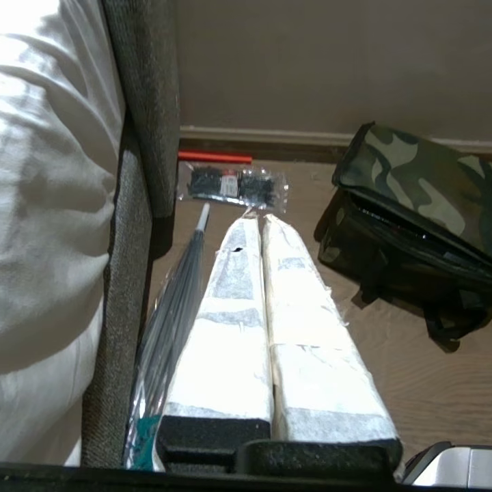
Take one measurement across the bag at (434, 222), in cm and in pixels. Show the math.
Actual size: about 26.4 cm
Opposite edges: (397, 295), (469, 154)
Apparent size = sqrt((469 - 397)^2 + (295 - 154)^2) = 158 px
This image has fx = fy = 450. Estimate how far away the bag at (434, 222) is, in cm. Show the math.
Depth = focal length * actual size / apparent size = 450 * 26.4 / 158 = 75.2 cm
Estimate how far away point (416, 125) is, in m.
0.88
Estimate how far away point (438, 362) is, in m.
0.75
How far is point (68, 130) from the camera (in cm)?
34.1
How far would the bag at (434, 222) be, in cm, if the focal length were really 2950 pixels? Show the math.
Depth = focal length * actual size / apparent size = 2950 * 26.4 / 158 = 492.9 cm
